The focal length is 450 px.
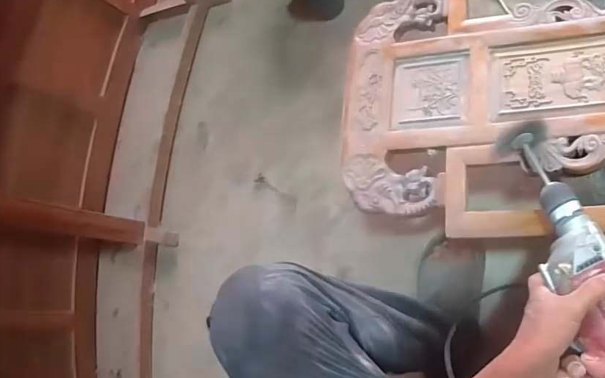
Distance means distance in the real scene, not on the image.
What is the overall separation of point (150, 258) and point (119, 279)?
0.583 ft

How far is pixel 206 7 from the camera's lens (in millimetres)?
1157

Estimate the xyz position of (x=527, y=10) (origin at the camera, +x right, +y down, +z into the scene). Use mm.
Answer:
(306, -261, 552)

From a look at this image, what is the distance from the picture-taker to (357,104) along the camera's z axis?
67.7cm

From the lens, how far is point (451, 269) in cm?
69.7

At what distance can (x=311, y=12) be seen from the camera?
994 millimetres

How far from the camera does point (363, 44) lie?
691 mm

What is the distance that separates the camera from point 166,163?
1.16 meters

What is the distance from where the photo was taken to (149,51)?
1300 millimetres

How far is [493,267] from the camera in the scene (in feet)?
2.34

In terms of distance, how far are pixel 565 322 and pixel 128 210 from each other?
1.14 metres

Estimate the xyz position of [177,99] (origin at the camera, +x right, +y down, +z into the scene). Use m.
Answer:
(-0.346, -0.229, 1.170)

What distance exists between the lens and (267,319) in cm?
35.5

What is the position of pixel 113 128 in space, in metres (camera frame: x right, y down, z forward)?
(-0.607, -0.177, 1.320)
